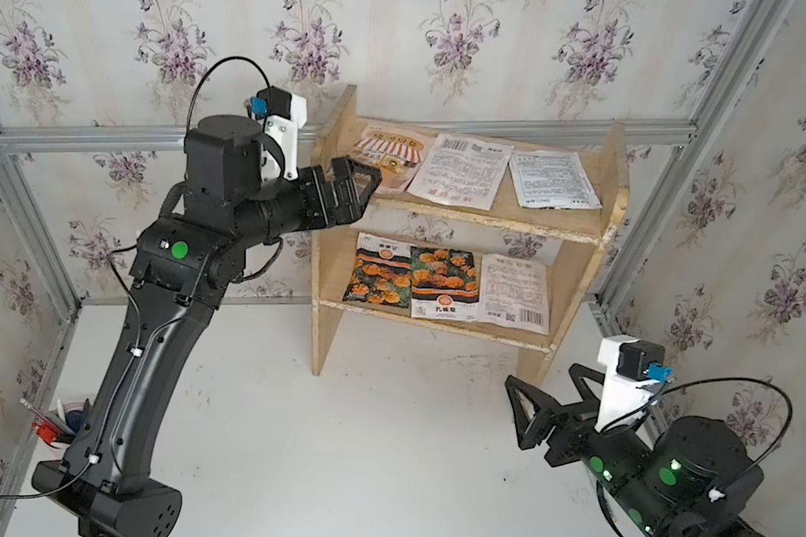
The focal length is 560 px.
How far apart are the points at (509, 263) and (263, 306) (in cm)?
52.4
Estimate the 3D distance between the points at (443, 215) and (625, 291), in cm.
69.3
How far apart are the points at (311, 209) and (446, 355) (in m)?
0.621
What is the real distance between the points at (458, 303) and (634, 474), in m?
0.455
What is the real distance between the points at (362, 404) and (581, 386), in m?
0.477
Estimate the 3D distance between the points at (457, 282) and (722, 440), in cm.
54.7
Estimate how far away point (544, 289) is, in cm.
95.1
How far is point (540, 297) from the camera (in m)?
0.938
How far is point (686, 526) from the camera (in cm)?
45.8
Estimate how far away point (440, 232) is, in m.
1.166
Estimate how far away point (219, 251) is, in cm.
49.6
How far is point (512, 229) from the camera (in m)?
0.734
